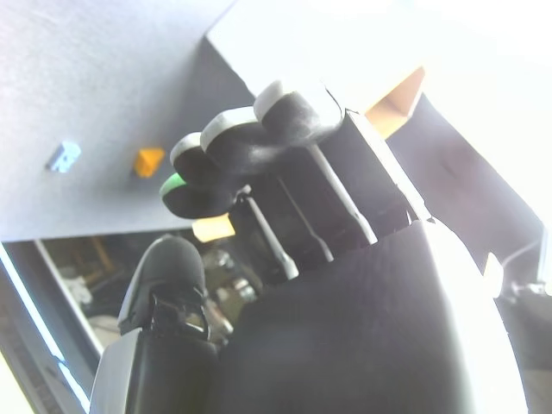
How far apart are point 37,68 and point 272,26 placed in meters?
0.20

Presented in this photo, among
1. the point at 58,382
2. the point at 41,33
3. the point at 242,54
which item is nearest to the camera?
the point at 41,33

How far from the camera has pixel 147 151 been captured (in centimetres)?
37.3

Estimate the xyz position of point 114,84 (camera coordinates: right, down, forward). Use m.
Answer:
(-0.172, -0.130, 0.267)

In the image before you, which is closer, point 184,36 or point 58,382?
point 184,36

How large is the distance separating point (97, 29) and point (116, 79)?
51 millimetres

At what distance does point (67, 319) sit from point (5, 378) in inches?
5.55

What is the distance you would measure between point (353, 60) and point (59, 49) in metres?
0.23

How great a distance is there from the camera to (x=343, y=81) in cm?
24.1

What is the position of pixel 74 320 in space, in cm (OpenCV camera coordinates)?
(-44.6, 20.3, 56.7)

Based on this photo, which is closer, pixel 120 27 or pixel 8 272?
pixel 120 27

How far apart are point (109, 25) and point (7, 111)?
0.11 meters

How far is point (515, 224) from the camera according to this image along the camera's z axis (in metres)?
0.53

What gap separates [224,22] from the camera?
276mm

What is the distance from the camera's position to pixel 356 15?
23.9 centimetres

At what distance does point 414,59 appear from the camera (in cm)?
22.4

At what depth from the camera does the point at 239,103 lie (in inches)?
16.31

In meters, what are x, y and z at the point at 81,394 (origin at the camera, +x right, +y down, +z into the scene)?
(-0.376, 0.307, 0.488)

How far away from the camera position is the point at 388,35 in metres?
0.23

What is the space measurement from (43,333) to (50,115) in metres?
0.46

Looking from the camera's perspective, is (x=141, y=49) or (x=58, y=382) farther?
(x=58, y=382)

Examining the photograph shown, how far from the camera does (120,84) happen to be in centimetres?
27.2

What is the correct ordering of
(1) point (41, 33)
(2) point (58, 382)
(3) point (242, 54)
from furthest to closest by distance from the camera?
(2) point (58, 382)
(3) point (242, 54)
(1) point (41, 33)
